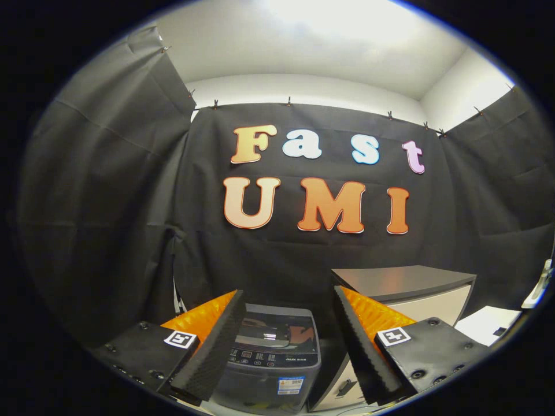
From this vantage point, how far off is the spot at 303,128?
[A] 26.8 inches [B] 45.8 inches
B
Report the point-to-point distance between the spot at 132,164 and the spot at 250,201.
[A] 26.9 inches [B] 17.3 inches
A
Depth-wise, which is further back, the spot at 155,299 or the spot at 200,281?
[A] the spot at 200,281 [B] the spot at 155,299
A
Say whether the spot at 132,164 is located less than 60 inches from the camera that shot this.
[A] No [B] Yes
B
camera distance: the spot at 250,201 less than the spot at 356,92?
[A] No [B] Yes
B
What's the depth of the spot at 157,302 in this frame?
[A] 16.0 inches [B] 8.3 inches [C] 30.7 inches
C
